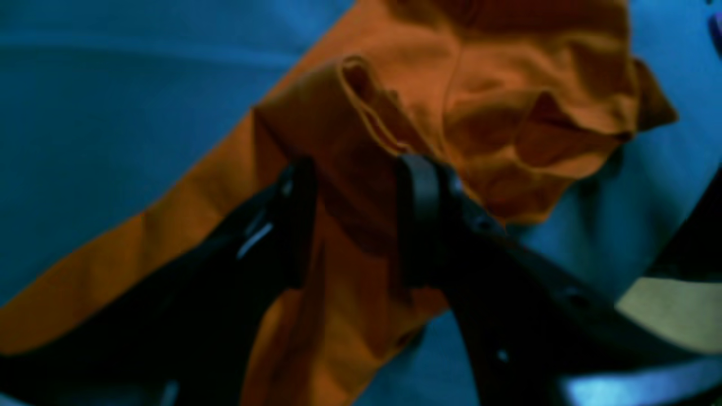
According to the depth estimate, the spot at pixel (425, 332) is 18 centimetres from the camera.
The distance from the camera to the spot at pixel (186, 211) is 14 centimetres.
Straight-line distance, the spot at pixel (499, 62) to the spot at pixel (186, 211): 20 centimetres.
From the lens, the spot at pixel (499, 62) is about 19 centimetres away.
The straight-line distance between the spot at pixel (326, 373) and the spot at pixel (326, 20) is 20 centimetres.
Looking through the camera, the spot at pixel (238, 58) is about 18 centimetres away.
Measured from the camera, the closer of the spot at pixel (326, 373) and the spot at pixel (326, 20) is the spot at pixel (326, 373).
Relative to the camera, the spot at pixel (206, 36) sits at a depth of 17 centimetres.
